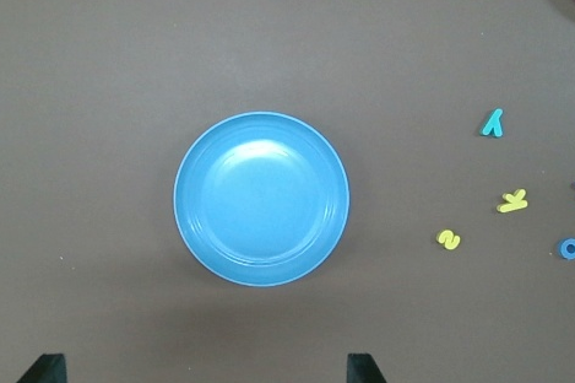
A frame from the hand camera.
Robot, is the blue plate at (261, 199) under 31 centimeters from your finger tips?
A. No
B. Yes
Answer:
A
